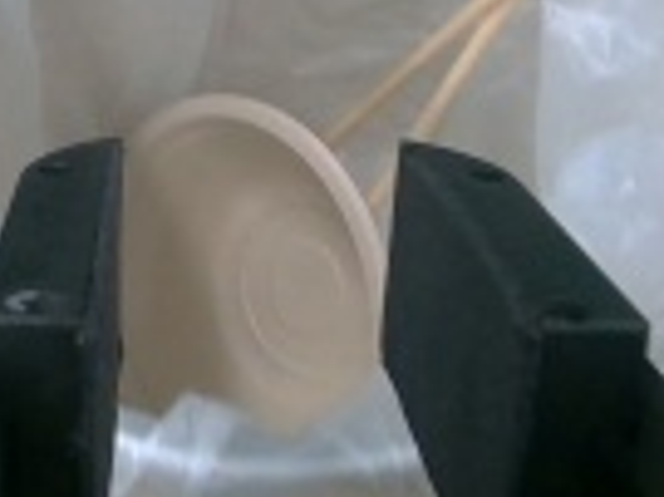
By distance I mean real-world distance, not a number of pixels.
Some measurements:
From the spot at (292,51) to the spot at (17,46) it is 14.3 cm.
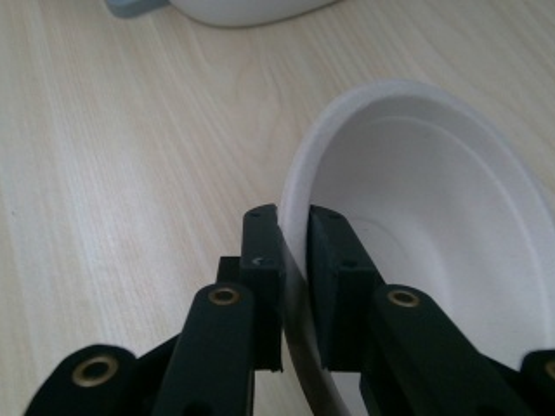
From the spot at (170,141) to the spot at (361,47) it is 12.1 cm.
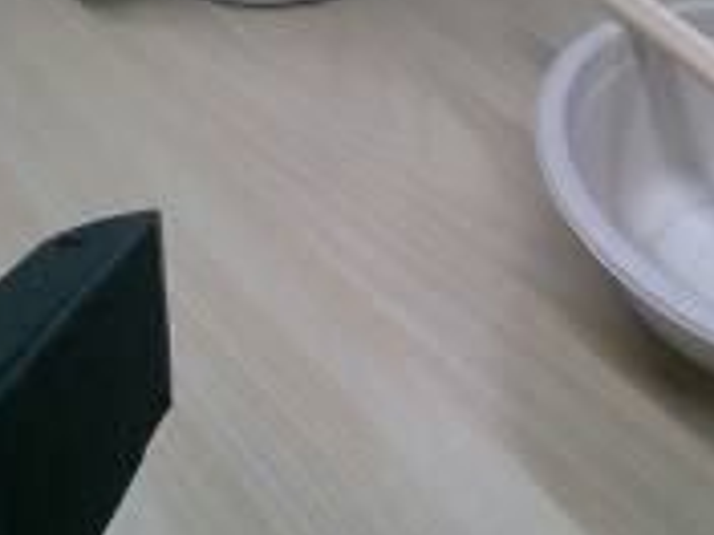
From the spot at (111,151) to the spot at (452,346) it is 11.5 cm.
